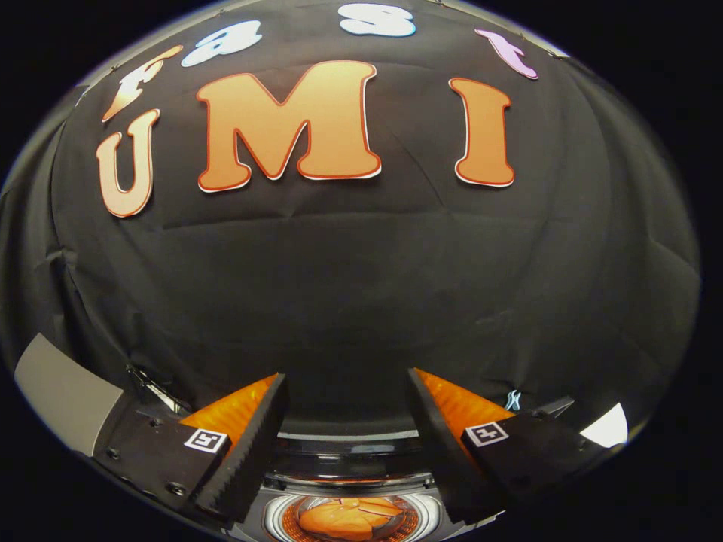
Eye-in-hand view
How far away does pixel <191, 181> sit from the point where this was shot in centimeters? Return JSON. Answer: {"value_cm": 40.6}
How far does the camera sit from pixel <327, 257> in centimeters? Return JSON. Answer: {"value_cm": 49.7}
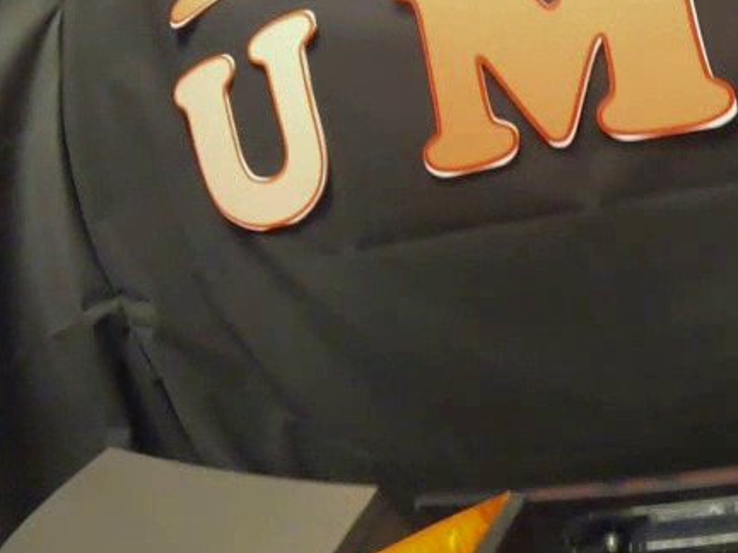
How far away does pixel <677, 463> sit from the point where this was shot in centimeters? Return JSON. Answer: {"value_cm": 63.2}
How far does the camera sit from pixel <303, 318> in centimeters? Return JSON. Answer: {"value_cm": 89.0}
